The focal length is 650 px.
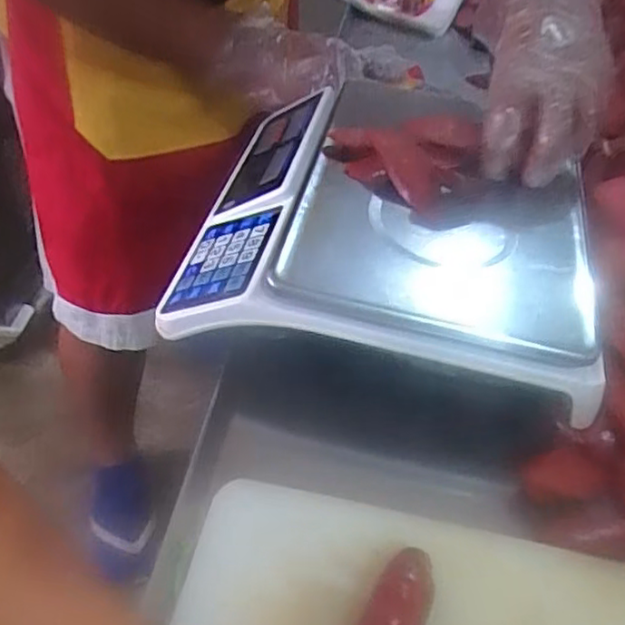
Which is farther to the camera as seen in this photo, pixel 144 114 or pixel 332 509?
pixel 144 114

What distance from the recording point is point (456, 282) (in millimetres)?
456

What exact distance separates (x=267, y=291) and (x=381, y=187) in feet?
0.498

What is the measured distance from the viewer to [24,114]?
805 mm

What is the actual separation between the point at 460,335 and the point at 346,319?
0.078 metres

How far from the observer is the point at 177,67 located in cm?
77.5

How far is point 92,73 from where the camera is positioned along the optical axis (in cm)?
75.2

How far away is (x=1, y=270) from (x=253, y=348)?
1.091m

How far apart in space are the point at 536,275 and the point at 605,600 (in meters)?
0.221

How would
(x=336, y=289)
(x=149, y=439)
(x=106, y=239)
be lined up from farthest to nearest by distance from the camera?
(x=149, y=439), (x=106, y=239), (x=336, y=289)

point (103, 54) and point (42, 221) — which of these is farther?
point (42, 221)

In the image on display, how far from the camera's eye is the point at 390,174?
1.772 ft

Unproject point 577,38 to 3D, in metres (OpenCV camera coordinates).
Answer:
(0.230, -0.238, 0.569)

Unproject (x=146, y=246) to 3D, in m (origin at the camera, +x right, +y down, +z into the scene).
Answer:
(-0.247, -0.099, 0.963)

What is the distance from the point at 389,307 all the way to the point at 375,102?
32.6 cm

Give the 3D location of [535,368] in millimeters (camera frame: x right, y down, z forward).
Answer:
(153, 39, 446)

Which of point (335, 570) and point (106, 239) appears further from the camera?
point (106, 239)

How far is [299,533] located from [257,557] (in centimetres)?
3.0

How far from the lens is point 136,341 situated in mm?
1001

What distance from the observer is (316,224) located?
1.654 ft

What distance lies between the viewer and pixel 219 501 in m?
0.406

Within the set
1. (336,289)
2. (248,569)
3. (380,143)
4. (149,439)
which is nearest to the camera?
(248,569)

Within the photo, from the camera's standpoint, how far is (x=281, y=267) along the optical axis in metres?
0.466
